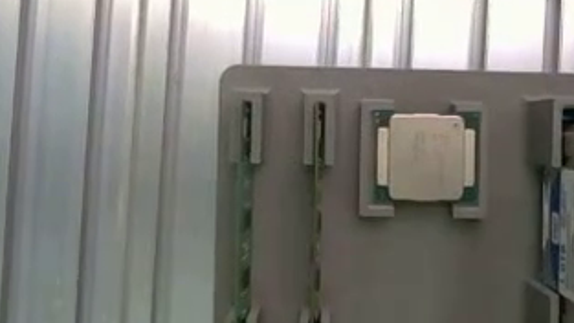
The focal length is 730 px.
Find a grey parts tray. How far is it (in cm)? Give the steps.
Pixel: (406, 278)
Edges: (217, 257), (538, 264)
Size in pixels = √((538 − 217)² + (264 − 257)²) = 321 px
Real size ≈ 16.6 cm
Distance = focal length × real size ÷ size in pixels = 730 × 16.6 ÷ 321 = 37.8 cm
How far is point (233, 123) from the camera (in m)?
0.372
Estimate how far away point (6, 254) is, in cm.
37.4
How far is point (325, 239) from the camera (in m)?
0.370
